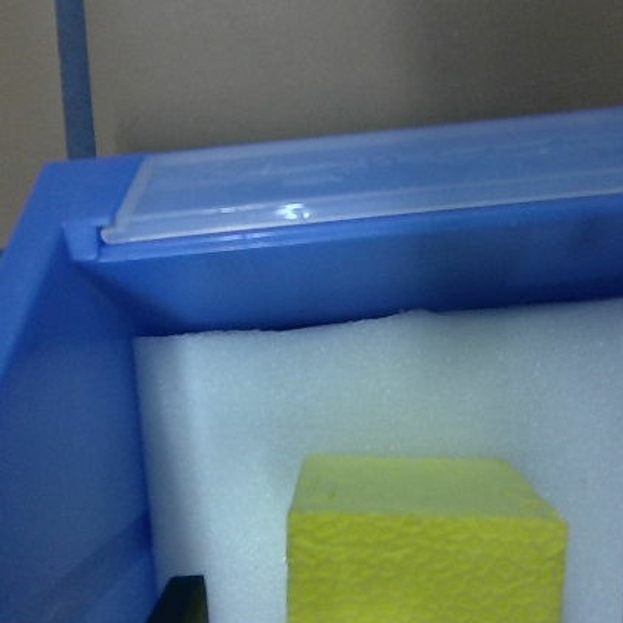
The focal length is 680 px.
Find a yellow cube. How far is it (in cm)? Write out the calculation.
Pixel: (424, 577)
Opposite edges: (288, 576), (564, 578)
Size in pixels = √((564 − 288)² + (578 − 576)²) = 276 px
True size ≈ 5.8 cm
Depth = focal length × true size / size in pixels = 680 × 5.8 / 276 = 14.3 cm
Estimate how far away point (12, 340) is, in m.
0.144
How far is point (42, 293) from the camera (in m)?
0.156
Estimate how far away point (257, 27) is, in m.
0.235
